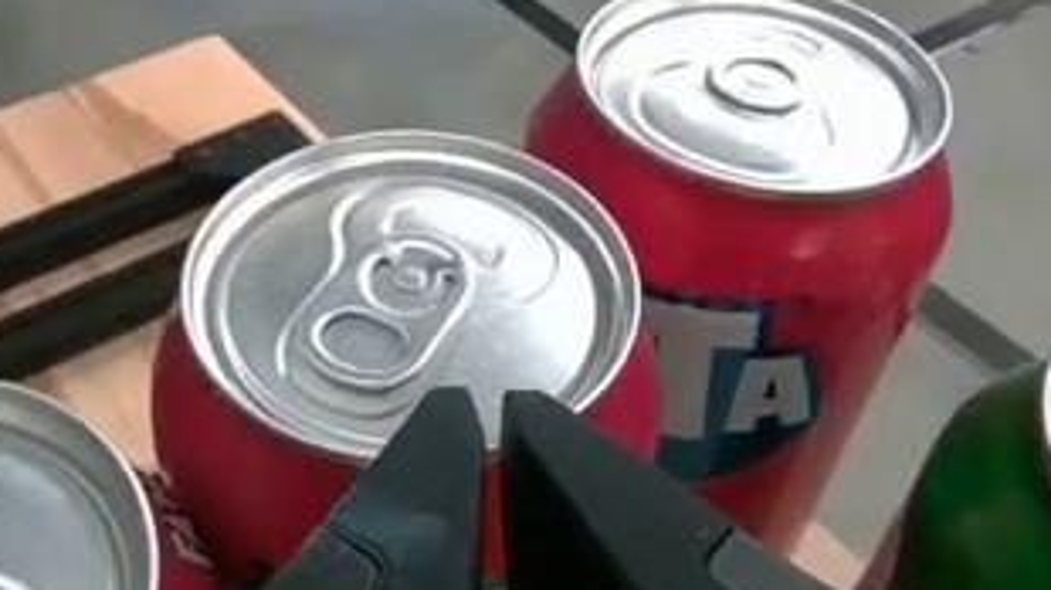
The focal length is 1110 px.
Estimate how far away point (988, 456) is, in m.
0.12
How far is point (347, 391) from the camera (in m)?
0.12
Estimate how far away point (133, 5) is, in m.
2.21
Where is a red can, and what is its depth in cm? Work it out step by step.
Position in the image: (744, 116)
Endpoints: (530, 131), (908, 323)
Apparent size = √((908 - 530)² + (323 - 131)²) = 424 px
Physical size ≈ 6.2 cm
Depth = focal length × physical size / apparent size = 1110 × 6.2 / 424 = 16.2 cm
